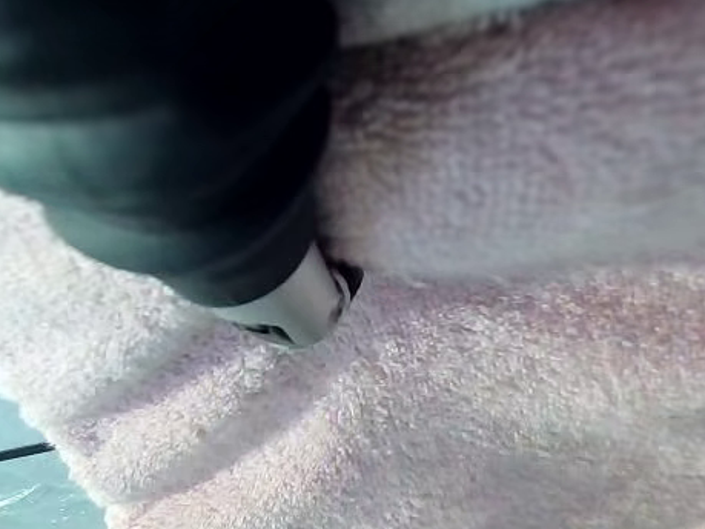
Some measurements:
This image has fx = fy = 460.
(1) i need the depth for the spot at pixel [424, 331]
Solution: Close to 10.5 centimeters.
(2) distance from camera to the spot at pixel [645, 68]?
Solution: It's 8.3 centimeters away.
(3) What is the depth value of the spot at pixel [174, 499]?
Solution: Somewhere near 13.3 centimeters.
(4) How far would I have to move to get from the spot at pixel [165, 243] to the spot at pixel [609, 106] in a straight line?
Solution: About 8.2 centimeters, straight-line.
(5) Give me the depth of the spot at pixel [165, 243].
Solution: About 7.0 centimeters from the camera.
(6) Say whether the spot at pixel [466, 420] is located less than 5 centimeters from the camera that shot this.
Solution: No
